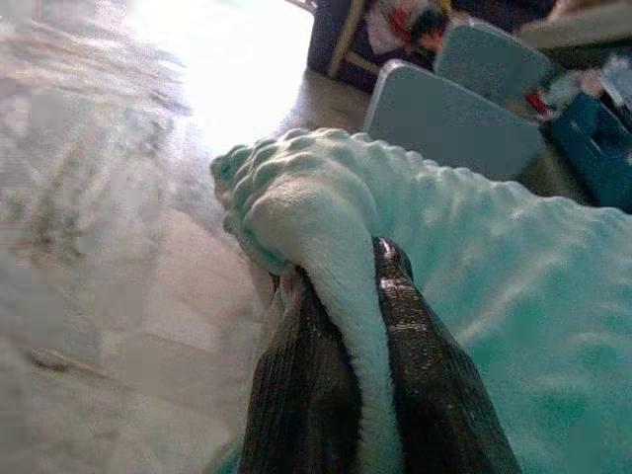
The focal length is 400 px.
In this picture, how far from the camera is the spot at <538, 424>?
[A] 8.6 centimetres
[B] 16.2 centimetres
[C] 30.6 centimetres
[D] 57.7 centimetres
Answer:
A
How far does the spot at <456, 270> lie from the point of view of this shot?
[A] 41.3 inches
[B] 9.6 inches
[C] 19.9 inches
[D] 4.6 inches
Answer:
D
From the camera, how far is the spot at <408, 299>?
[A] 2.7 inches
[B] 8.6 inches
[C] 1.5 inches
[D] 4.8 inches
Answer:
A
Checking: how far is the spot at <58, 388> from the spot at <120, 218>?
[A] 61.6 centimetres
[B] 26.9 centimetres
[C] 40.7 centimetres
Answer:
C
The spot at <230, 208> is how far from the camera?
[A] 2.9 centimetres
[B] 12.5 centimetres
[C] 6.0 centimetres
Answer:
B
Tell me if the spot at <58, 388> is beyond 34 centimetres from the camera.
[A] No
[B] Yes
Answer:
B
